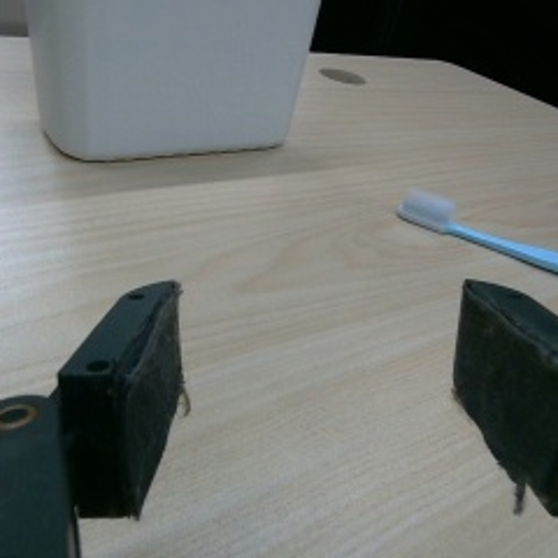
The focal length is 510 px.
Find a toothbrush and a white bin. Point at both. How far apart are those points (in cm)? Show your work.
Toothbrush: pixel (424, 208), depth ≈ 27.5 cm
White bin: pixel (170, 75), depth ≈ 25.0 cm
Difference across the image ≈ 14.7 cm
Depth difference = 27.5 - 25.0 = 2.5 cm
Straight-line distance = √(difference across the image² + depth difference²) = √(14.7² + 2.5²) = 14.9 cm
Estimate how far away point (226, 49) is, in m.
0.257
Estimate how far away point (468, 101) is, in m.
0.534
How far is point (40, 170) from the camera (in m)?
0.242
